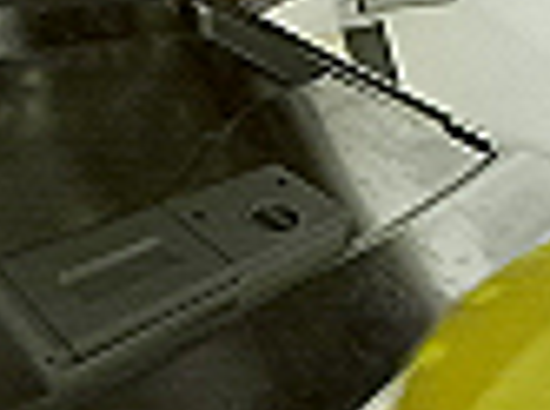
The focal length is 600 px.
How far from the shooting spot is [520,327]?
166 mm

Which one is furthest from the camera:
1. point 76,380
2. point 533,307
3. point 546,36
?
point 546,36

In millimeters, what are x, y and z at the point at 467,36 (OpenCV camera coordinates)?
(344, -303, 1040)

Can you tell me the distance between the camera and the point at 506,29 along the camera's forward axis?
98.4 cm

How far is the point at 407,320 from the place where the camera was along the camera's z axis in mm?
302

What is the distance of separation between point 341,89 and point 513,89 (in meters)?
0.56

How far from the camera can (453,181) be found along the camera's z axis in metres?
0.46

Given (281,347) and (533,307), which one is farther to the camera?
(281,347)

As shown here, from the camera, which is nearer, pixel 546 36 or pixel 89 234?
pixel 89 234

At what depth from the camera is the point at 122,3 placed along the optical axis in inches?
28.19

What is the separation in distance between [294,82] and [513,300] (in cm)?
49.4

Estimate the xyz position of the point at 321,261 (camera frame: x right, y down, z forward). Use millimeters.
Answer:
(28, 33, 355)

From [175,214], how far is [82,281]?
0.07 meters

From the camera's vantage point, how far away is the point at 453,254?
35.4cm

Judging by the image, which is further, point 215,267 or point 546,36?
point 546,36

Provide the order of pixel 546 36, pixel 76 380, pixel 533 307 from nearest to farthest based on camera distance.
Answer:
1. pixel 533 307
2. pixel 76 380
3. pixel 546 36

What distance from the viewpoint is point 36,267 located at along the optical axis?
1.016ft

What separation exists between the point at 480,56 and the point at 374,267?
2.704 feet

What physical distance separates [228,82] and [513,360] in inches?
20.02

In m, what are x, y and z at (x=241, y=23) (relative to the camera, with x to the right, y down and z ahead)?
(-0.036, -0.211, 0.706)

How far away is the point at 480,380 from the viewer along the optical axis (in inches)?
6.55

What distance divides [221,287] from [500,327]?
0.17 metres

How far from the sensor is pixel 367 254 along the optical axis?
34.5cm
